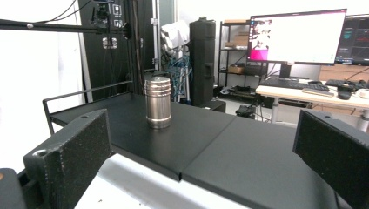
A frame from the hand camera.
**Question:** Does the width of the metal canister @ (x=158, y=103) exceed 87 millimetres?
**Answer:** no

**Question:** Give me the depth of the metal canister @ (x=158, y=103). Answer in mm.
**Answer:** 298 millimetres

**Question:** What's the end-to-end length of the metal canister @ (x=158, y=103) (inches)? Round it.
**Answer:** 3 inches

